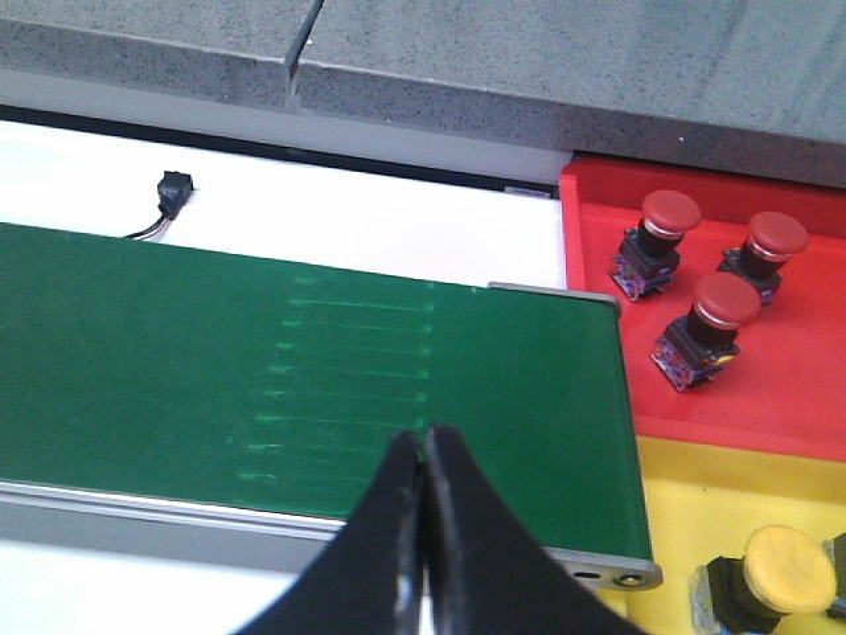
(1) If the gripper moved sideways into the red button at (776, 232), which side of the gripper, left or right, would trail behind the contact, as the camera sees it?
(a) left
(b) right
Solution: (a) left
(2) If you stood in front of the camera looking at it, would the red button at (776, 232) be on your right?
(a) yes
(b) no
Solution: (b) no
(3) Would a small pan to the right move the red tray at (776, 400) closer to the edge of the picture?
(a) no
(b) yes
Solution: (a) no
